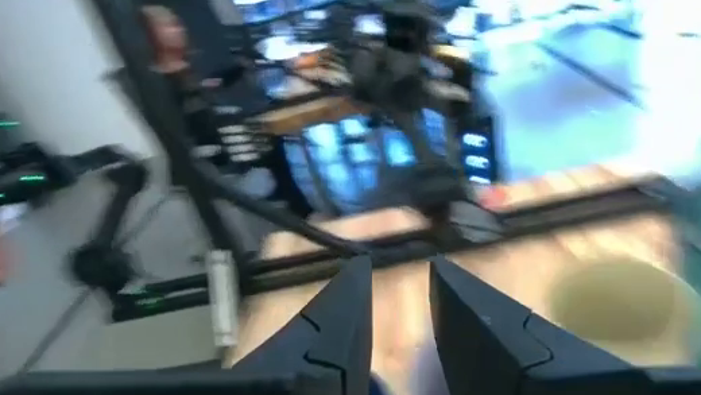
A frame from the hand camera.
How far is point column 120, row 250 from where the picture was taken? 827 mm from the camera.
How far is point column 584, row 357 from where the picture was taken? 61 mm from the camera.
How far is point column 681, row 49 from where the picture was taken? 3313 mm from the camera.
